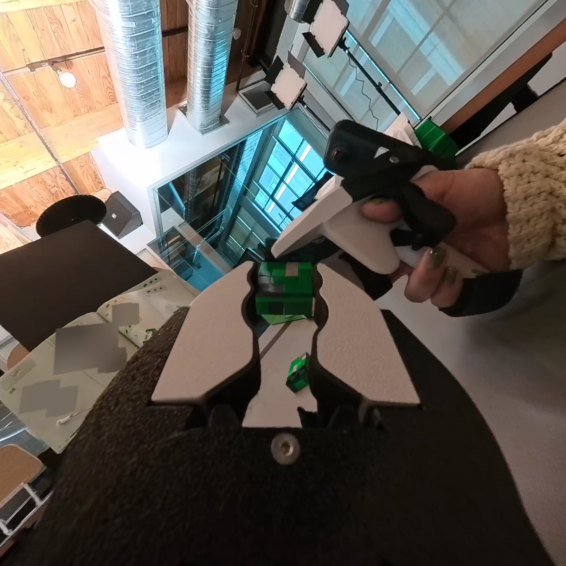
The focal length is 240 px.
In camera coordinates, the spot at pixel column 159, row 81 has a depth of 2.29 meters.
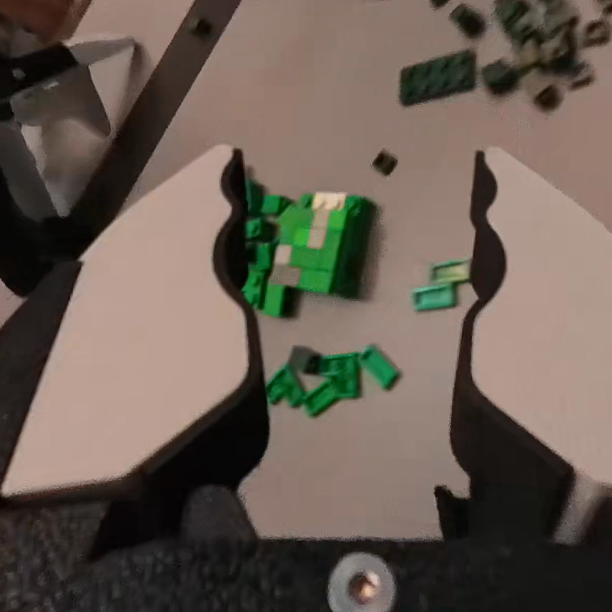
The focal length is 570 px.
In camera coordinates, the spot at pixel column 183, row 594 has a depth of 0.06 meters.
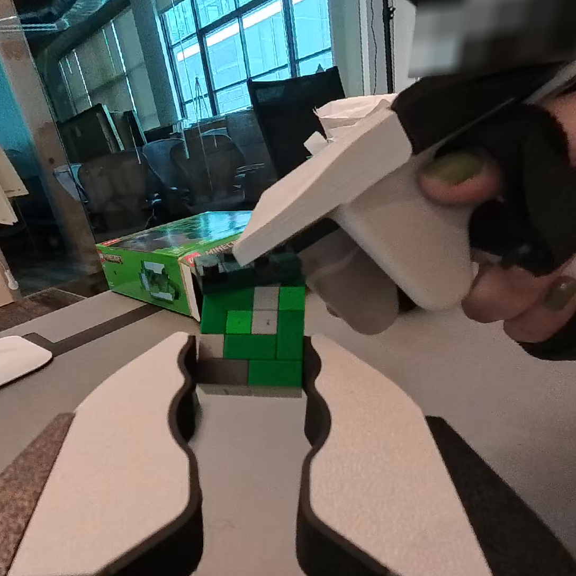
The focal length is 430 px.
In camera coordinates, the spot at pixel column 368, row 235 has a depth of 0.13 meters.
